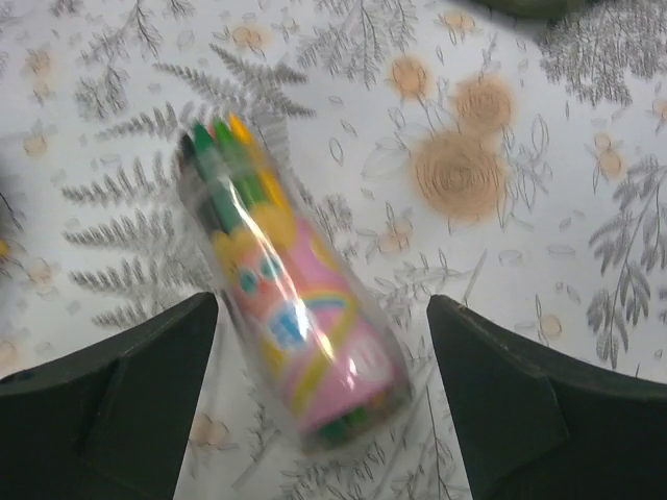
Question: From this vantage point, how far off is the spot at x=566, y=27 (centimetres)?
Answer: about 21.4 centimetres

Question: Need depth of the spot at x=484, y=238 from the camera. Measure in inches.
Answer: about 7.2 inches

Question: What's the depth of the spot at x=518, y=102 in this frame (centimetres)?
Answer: about 20.0 centimetres

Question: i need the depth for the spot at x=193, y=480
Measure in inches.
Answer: about 5.9 inches

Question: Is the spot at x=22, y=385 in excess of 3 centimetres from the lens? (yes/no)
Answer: yes

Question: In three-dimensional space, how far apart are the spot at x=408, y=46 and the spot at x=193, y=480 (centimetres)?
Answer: about 21.5 centimetres

